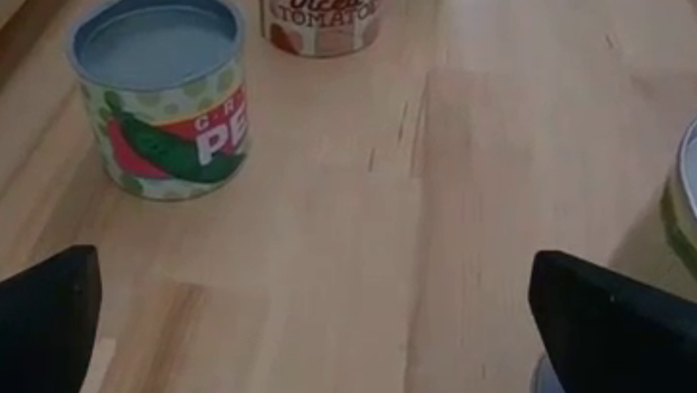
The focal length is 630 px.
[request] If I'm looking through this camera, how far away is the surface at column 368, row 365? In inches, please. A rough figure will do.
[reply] 8 inches, roughly.
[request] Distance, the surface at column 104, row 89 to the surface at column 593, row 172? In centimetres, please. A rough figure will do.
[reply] Just about 19 centimetres.
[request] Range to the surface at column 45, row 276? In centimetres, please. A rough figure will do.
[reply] I'd estimate 9 centimetres.
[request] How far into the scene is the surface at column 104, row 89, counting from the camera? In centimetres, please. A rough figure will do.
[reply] Maybe 20 centimetres.
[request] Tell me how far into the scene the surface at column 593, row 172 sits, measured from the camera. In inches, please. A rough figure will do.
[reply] Around 11 inches.
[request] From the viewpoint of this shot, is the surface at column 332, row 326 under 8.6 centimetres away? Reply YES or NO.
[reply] NO
